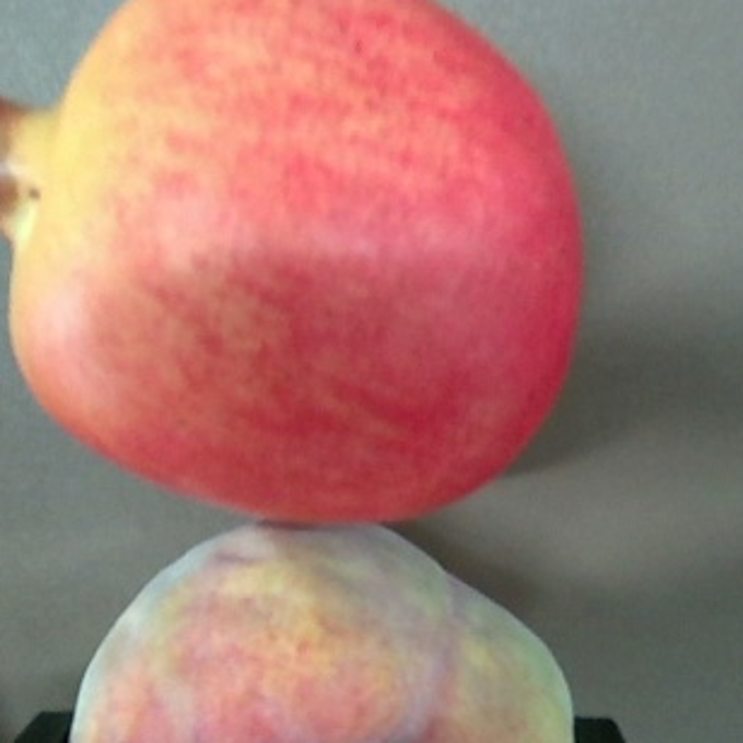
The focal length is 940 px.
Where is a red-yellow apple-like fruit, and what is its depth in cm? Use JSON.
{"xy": [288, 218], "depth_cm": 9.9}
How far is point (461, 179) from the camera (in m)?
0.10
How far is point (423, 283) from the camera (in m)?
0.10
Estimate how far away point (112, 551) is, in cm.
18.1
